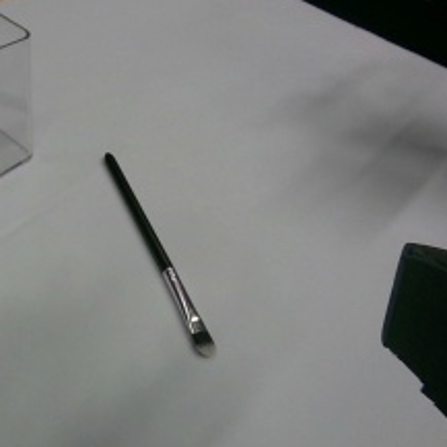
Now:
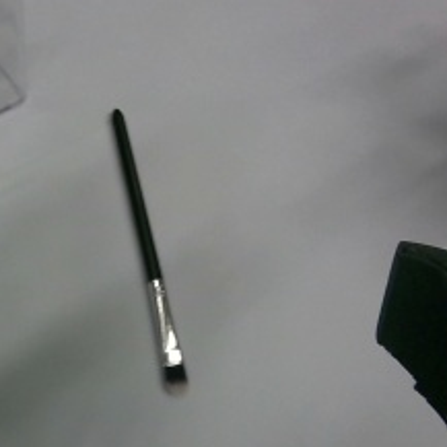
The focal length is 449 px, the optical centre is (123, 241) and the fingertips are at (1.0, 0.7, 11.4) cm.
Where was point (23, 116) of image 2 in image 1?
[33, 168]
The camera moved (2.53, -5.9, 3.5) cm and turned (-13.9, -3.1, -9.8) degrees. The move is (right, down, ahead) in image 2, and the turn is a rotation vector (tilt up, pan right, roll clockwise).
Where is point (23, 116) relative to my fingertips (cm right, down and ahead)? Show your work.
Same point in image 1: (33, 168)
Lens distortion: small
Without the rotation = (33, 168) rotated by (13.9, 3.1, 9.8) degrees = (76, 37)
Shift in y = 37 - 116 = -79 px
Pixels from centre = 37 - 241 = -204 px
Depth = (focal length × move down - pixels from centre × move ahead) / shift = (449 × (-5.9) - (-204) × 3.5) / (-79) = (-2649.1 - (-714)) / (-79) = -1935.1 / (-79) = 24.5 cm
Right of the camera = (x - centre x) × depth / focal length = (23 - 123) × 24.5 / 449 = -5.5 cm
Down from the camera = (y - centre y) × depth / focal length = (116 - 241) × 24.5 / 449 = -6.8 cm
Offset = (right, down, depth) - fingertips = (-5.5, -6.8, 24.5) - (1.0, 0.7, 11.4) = (-6.5, -7.5, 13.1) cm
Is that point where the fingertips would close? no
